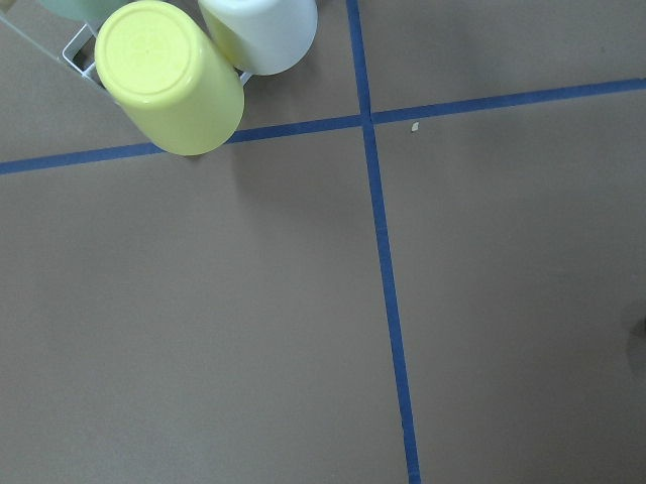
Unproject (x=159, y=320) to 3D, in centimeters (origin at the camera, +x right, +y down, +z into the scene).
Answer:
(-13.7, 6.3, 39.3)

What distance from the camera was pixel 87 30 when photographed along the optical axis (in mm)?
384

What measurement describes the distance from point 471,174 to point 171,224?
0.255 meters

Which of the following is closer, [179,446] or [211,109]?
[211,109]

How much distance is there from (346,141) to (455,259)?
13.4 centimetres

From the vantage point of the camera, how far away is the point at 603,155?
0.393m

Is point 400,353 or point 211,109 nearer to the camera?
point 211,109

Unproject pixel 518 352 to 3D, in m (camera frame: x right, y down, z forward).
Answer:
(0.163, 0.090, 0.392)

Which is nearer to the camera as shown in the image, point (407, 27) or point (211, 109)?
point (211, 109)

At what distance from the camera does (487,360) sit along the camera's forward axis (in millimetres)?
392

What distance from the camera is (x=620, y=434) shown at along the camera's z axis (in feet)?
1.283

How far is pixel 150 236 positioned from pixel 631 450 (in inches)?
17.35

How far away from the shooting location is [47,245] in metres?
0.393

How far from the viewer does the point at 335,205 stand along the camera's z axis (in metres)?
0.393

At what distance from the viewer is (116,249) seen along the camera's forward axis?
1.290 feet

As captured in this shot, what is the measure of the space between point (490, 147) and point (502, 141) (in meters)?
0.011

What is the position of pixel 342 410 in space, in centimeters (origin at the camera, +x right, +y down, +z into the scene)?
(1.6, 13.9, 39.2)

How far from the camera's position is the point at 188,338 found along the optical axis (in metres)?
0.393

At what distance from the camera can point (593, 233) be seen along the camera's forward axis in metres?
0.392

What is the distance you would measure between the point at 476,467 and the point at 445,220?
0.208 m

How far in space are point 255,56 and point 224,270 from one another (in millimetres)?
175
